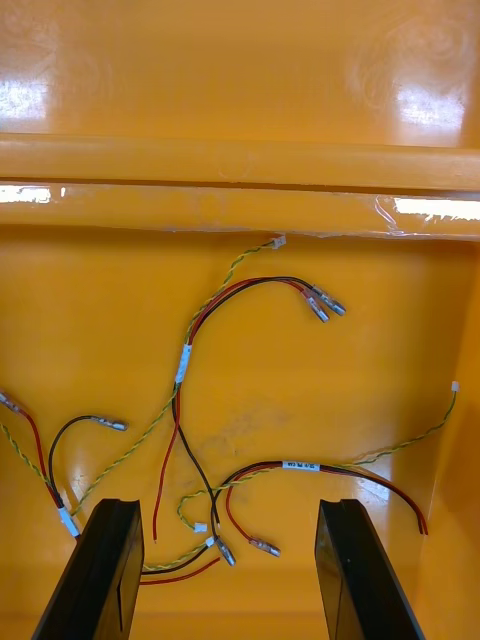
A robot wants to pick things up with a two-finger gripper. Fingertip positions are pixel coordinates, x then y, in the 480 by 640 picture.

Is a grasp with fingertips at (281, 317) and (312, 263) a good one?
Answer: No

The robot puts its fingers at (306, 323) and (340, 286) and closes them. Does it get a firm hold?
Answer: Yes

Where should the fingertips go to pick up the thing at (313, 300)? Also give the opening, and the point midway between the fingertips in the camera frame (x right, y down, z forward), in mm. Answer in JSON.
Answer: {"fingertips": [[290, 337], [356, 271]], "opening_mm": 52, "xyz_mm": [52, -8, 224]}

